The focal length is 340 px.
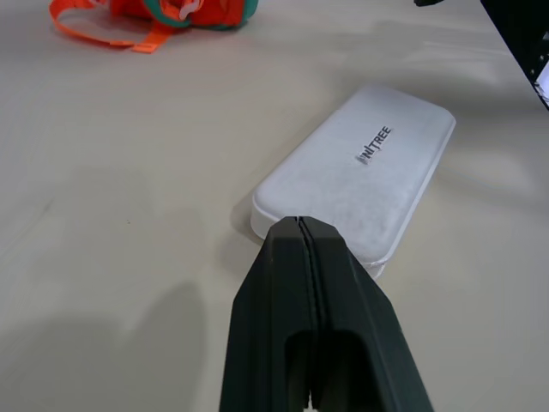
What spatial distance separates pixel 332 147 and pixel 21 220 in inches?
6.97

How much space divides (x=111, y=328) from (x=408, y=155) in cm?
18.2

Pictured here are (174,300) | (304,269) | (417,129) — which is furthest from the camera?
(417,129)

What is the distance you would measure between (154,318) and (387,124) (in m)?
0.18

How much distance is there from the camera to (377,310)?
0.06m

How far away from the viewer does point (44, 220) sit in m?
0.18

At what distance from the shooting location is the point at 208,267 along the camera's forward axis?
0.17m

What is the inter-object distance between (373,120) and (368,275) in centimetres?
18.0

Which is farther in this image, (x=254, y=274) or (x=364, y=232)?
(x=364, y=232)

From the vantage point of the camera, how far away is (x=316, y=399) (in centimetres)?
6.6

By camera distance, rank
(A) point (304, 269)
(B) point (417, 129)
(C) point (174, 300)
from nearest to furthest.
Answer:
(A) point (304, 269) < (C) point (174, 300) < (B) point (417, 129)

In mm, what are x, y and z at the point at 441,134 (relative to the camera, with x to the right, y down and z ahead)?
(113, -50, 228)

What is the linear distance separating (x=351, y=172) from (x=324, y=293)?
13.4cm

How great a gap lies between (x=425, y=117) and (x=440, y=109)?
21 millimetres

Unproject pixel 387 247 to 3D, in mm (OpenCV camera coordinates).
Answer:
(52, 18, 155)

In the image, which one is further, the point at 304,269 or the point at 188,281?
the point at 188,281

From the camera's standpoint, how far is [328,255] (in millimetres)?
71

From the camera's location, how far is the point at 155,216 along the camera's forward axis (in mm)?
185

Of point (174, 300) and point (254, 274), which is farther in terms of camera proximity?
point (174, 300)

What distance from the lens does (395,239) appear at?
0.16m

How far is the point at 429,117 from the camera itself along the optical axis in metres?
0.24

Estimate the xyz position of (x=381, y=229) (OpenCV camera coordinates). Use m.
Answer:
(0.051, 0.011, 0.161)

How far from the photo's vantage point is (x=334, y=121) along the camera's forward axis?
22.2cm
